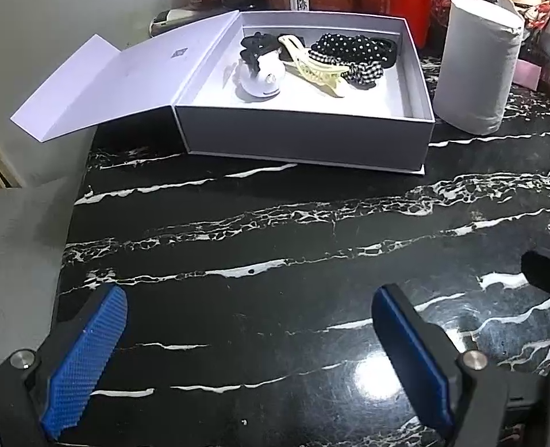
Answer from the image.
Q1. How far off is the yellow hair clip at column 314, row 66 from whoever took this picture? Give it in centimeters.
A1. 37.1 centimeters

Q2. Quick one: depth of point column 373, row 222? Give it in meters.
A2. 0.281 meters

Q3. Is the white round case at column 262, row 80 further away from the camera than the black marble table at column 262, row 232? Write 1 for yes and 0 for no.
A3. 1

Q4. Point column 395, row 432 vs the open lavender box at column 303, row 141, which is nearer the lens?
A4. Point column 395, row 432

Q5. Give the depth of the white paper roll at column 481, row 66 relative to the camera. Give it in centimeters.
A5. 27.9 centimeters

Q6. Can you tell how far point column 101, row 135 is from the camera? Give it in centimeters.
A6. 35.4 centimeters

